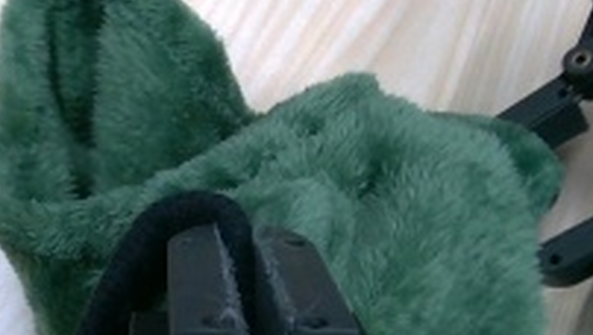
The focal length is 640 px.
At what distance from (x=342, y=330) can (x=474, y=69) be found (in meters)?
0.20

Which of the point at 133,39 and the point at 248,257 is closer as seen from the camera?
the point at 248,257

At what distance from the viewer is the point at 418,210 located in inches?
5.54

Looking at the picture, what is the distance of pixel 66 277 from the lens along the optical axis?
137 millimetres

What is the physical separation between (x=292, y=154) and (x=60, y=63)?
8.2 cm

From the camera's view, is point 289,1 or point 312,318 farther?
point 289,1

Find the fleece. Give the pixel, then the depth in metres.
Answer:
[391, 195], 0.138 metres

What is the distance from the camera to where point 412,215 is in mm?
140

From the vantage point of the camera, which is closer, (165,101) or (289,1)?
(165,101)

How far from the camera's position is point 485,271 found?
0.462 ft

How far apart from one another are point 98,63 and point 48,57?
14 millimetres

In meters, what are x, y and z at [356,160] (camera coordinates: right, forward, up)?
(0.012, 0.136, 0.001)

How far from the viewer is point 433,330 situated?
4.95 inches

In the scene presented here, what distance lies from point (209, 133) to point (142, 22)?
0.115ft

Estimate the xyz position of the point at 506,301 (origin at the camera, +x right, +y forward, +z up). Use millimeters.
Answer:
(40, 132, -26)

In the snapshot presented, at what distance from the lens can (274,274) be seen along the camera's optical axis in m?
0.09

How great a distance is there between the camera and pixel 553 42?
0.914 feet

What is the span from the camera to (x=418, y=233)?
138mm
